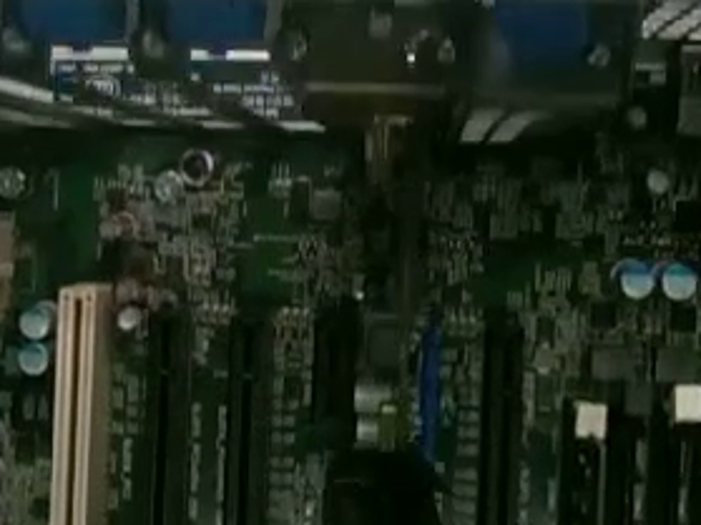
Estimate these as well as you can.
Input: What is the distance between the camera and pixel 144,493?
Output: about 253 millimetres
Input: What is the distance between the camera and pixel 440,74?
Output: about 134 millimetres
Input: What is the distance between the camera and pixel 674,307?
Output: about 241 millimetres
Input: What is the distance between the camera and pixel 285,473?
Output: about 251 millimetres
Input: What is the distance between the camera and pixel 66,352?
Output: about 242 millimetres
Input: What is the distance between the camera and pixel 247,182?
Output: about 249 millimetres
